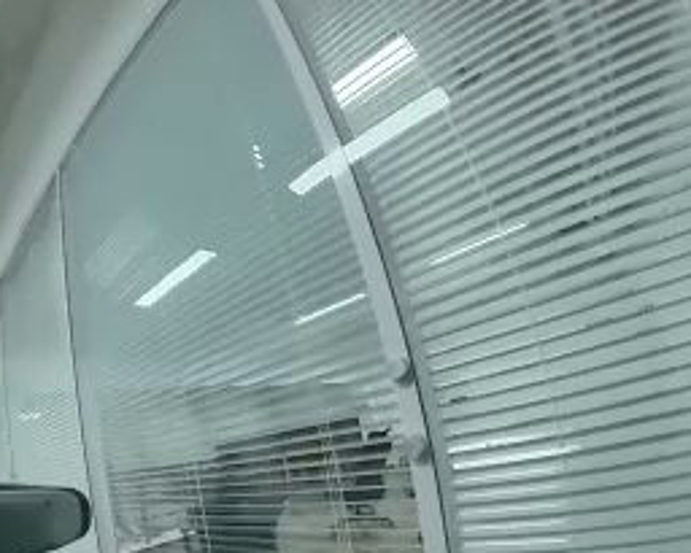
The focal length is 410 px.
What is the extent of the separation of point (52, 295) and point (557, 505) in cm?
139.3

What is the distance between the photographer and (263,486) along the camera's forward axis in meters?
0.567

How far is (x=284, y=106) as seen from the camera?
2.347ft

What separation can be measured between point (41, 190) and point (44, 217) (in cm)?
15.7

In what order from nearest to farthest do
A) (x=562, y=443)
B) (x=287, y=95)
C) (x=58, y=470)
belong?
(x=562, y=443) → (x=287, y=95) → (x=58, y=470)

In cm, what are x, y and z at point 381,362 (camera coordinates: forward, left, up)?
(52.9, -4.9, -10.7)

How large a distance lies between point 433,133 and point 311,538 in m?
0.581

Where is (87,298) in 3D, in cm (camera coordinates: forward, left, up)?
(97.4, 68.9, -2.7)

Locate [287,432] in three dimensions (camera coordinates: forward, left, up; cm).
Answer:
(57.1, 7.8, -22.8)

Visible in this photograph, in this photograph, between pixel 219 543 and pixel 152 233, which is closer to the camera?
pixel 219 543

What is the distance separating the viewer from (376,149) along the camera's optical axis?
0.615m

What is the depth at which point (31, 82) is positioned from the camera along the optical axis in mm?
1784

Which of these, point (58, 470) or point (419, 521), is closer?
point (419, 521)

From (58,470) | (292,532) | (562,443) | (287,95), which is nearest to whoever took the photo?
(562,443)

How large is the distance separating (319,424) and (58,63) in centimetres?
197.6

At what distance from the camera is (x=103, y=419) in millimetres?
828

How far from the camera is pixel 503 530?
41.0 cm

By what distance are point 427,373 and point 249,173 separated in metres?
0.455

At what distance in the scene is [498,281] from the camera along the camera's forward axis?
0.488m

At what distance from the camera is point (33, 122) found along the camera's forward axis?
1601mm

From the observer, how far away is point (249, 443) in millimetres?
601

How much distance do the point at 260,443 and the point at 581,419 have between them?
436 mm
